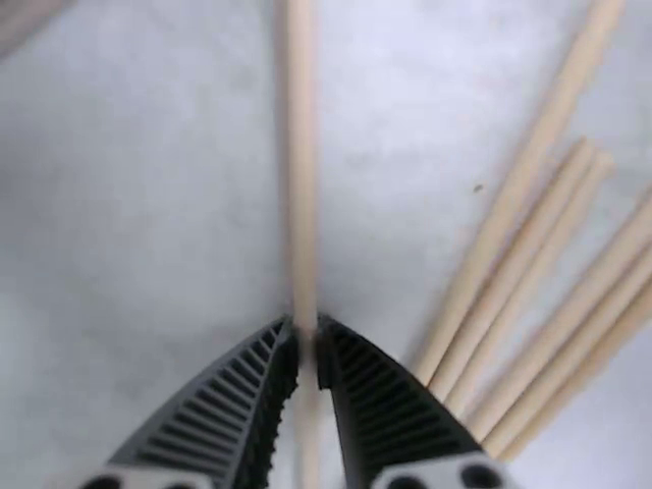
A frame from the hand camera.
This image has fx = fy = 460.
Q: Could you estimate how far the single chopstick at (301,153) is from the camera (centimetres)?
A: 10.4 centimetres or so.
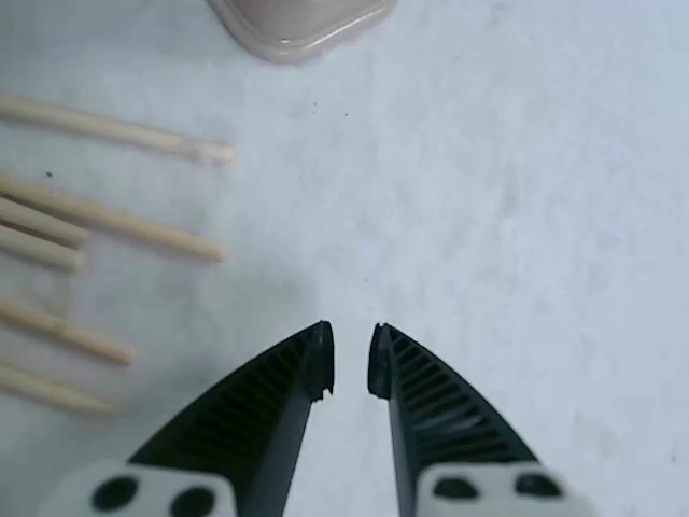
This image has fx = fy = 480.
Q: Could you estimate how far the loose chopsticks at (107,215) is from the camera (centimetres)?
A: 18.6 centimetres or so.
